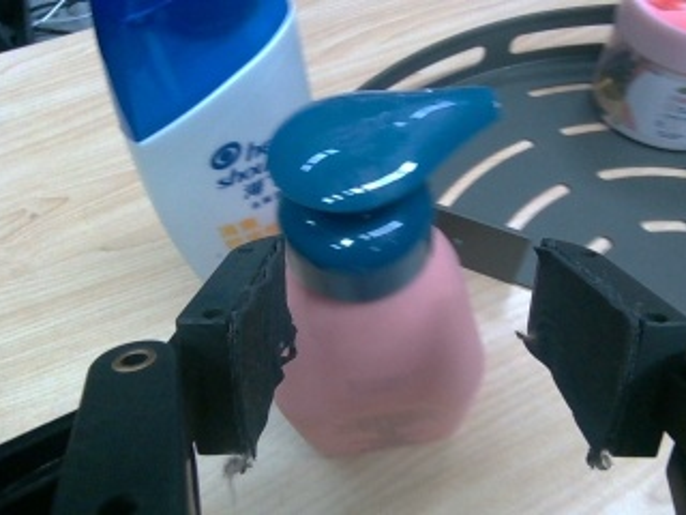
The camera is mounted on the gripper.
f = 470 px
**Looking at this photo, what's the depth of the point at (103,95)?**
I'd estimate 354 mm.

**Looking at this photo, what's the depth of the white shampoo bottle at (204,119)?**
I'd estimate 122 mm.

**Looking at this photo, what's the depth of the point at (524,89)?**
I'd estimate 310 mm.

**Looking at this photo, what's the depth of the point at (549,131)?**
I'd estimate 288 mm.

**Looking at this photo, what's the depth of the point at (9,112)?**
I'd estimate 353 mm.

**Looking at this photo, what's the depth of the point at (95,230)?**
I'd estimate 281 mm.

